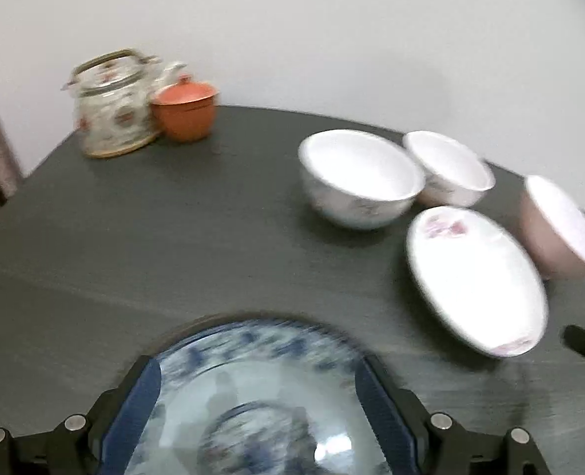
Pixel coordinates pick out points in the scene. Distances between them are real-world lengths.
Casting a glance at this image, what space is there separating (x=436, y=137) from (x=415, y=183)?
12.8 cm

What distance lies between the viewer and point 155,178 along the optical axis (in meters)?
0.32

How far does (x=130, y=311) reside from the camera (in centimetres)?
20.6

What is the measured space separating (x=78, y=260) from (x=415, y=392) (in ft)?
1.01

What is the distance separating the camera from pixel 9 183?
0.56 metres

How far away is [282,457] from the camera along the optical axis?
0.14m

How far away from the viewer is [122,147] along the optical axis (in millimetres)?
347

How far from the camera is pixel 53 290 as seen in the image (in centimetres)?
20.7

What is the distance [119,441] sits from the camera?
58mm

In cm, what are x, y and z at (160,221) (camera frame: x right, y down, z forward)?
(-12.6, -1.8, 27.6)

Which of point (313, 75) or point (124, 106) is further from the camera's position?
point (313, 75)

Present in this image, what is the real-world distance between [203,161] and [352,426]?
319 mm

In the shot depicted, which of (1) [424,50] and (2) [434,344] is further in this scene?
(1) [424,50]

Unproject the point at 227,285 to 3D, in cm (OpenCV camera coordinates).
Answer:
(-5.1, 3.7, 23.5)

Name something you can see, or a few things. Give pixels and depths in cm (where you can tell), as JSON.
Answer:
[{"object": "blue-and-white patterned plate", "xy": [260, 466], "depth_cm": 14.1}, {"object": "floral teapot", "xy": [114, 106], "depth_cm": 31.0}, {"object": "orange lidded cup", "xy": [184, 111], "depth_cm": 33.2}, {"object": "pink bowl", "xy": [561, 227]}, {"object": "dark striped counter", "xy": [141, 249], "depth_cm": 25.0}]

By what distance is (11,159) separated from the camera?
55.3 cm

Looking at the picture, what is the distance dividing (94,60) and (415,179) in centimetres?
47.6

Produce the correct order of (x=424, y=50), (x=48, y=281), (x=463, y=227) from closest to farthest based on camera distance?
(x=48, y=281) < (x=463, y=227) < (x=424, y=50)
